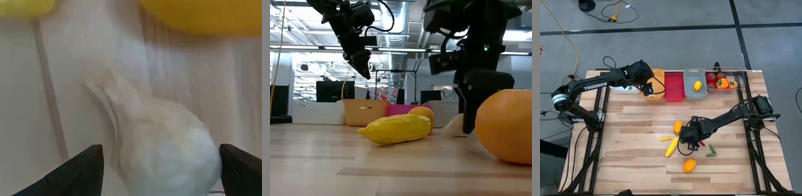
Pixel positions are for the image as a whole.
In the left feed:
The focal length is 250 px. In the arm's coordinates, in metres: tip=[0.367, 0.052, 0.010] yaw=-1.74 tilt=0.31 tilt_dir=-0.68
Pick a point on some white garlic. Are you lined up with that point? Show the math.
White garlic: pixel (163, 155)
Where the gripper would land: (163, 156)
Gap right in the picture ≈ -0.004 m
Gap up in the picture ≈ 0.004 m
Picture right, in the arm's axes = (cos(yaw), sin(yaw)) = (cos(-1.74), sin(-1.74)) = (-0.168, -0.986)
Picture up, in the arm's axes = (-sin(yaw), cos(yaw)) = (0.986, -0.168)
Move = gap right · picture right + gap up · picture up = -0.004 · (-0.168, -0.986) + 0.004 · (0.986, -0.168) = (0.005, 0.003) m
Target = tip + move = (0.367, 0.052) + (0.005, 0.003) = (0.372, 0.055) m
Length of the move = √(0.005² + 0.003²) = 0.006 m
Lined up (within 0.02 m)? 0.006 < 0.02, so yes
